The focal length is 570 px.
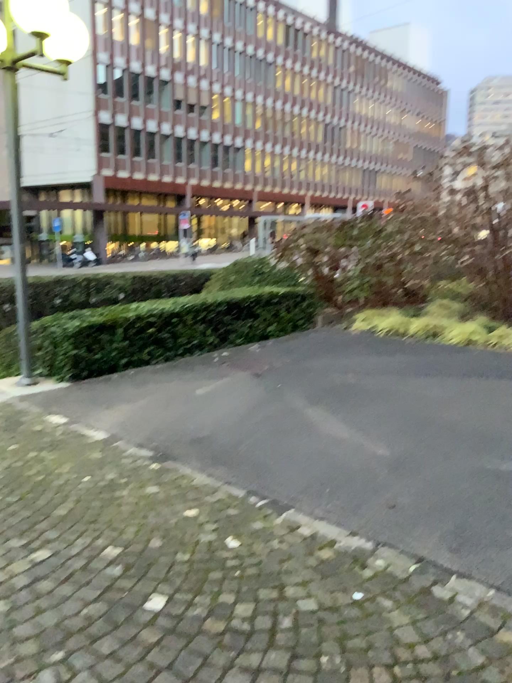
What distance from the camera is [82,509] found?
3.22 meters

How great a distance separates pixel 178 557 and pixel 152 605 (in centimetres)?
37

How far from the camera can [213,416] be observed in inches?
191

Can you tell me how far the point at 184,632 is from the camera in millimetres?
2209

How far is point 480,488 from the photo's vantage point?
11.5 feet

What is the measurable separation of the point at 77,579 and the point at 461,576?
1749 millimetres

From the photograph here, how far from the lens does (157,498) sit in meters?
3.34

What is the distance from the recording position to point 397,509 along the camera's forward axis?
127 inches

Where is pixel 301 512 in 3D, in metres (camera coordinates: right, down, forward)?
(0.26, 1.00, 3.19)

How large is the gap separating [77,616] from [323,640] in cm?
99

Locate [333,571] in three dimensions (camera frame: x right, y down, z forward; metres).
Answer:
(0.36, 1.10, 2.62)

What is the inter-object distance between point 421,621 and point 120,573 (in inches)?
52.3

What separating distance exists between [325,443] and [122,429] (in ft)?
5.26

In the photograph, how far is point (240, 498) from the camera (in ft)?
11.0

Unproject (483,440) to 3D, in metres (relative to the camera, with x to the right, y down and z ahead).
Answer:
(1.75, 0.81, 4.34)

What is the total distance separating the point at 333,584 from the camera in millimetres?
2523

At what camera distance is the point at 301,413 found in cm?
495
